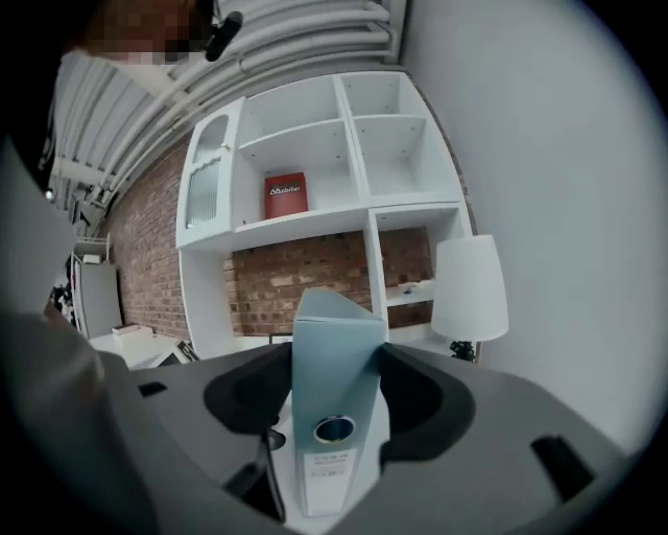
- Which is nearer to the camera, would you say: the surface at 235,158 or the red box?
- The surface at 235,158 is in front.
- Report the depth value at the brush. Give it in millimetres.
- I can't find the brush in this picture.
